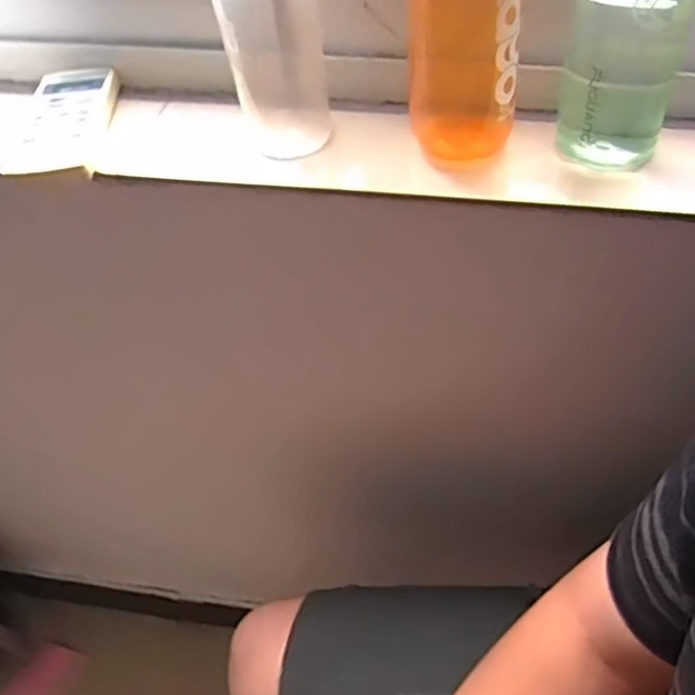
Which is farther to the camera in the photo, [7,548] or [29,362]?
[7,548]

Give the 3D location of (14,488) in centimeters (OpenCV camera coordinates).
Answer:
(-46.2, 19.3, 102.0)

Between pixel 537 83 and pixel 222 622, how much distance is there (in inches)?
40.43

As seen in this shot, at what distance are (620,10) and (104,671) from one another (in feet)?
3.98

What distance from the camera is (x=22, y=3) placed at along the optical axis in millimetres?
519

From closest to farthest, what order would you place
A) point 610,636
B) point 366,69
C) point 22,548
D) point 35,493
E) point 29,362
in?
point 610,636
point 366,69
point 29,362
point 35,493
point 22,548

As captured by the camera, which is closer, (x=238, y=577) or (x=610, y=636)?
(x=610, y=636)

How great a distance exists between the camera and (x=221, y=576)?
1.07 m

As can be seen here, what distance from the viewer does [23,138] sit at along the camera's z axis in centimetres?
47.5

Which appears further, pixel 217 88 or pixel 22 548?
pixel 22 548

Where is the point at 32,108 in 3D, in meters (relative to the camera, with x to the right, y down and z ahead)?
(-0.228, -0.176, 0.503)

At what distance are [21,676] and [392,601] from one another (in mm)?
853

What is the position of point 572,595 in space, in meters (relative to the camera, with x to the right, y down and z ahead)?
(0.148, 0.160, 0.442)

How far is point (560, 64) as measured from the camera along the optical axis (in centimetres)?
43.9

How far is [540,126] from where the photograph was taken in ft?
1.50

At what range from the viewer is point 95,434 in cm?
91.4

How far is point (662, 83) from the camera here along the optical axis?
412mm

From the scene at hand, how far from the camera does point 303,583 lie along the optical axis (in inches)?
39.44

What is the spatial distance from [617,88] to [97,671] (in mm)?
1180

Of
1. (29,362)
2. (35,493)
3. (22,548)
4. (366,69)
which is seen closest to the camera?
(366,69)

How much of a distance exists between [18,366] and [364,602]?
0.49m

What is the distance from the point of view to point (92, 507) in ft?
3.34

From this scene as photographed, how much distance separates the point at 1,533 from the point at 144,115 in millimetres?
836
